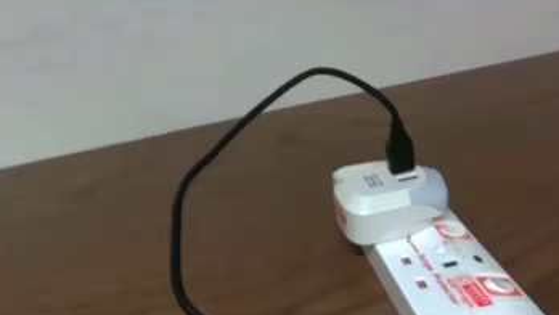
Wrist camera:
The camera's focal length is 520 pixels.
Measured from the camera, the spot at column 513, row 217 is 39cm away.
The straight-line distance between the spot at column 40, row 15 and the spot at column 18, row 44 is 4cm.
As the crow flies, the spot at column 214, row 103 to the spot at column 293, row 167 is 15cm.
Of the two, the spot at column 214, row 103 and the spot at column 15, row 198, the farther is the spot at column 214, row 103.
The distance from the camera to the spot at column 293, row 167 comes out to 50cm.
